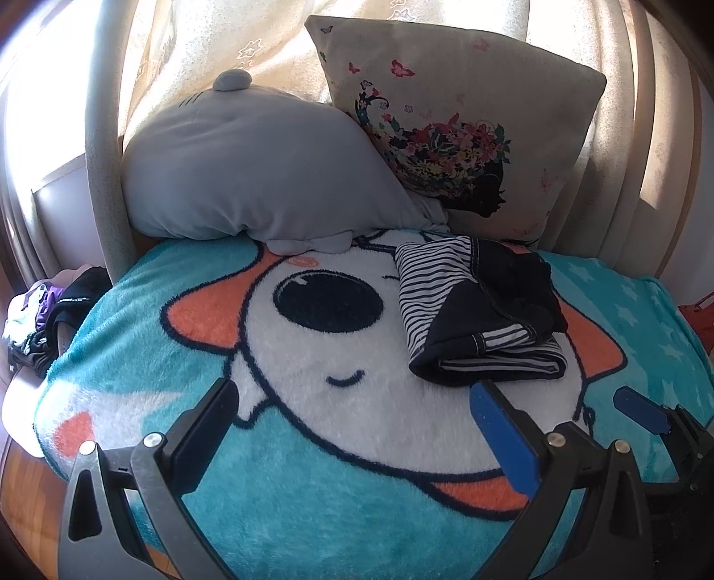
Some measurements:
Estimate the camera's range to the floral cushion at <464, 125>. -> Roughly 24.4 centimeters.
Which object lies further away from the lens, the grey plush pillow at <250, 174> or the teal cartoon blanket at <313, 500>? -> The grey plush pillow.
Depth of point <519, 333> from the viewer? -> Roughly 17.0 centimeters.
